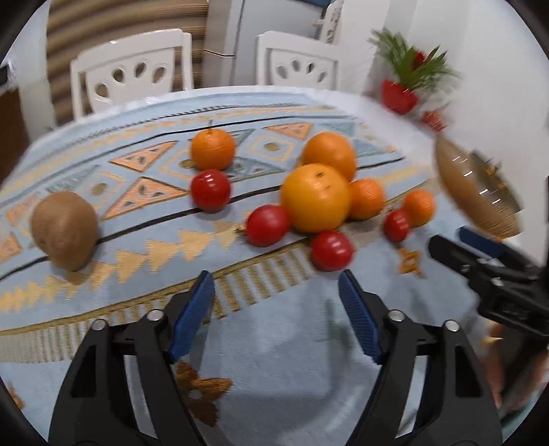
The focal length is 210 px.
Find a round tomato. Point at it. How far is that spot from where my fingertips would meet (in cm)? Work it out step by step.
Where the fingertips would meet: pixel (274, 275), depth ≈ 13.1 cm
Round tomato: pixel (267, 223), depth ≈ 14.1 cm
Ahead = object depth − fingertip depth = 14.1 − 13.1 = 1.0 cm
Right of the fingertips ≈ -0.4 cm
Down from the fingertips ≈ -3.2 cm
Straight-line distance = √(ahead² + right² + down²) = √(1.0² + (-0.4)² + (-3.2)²) = 3.4 cm
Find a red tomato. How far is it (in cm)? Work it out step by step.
Location: (210, 186)
Edge pixels: (210, 169), (210, 212)
Apparent size = 212 − 169 = 43 px
True size ≈ 3.3 cm
Depth = focal length × true size ÷ apparent size = 210 × 3.3 ÷ 43 = 16.1 cm
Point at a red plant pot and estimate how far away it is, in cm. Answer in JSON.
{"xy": [397, 98], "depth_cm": 57.6}
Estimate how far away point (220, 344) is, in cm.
10.5
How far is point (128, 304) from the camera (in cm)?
10.5
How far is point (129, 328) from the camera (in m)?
0.065
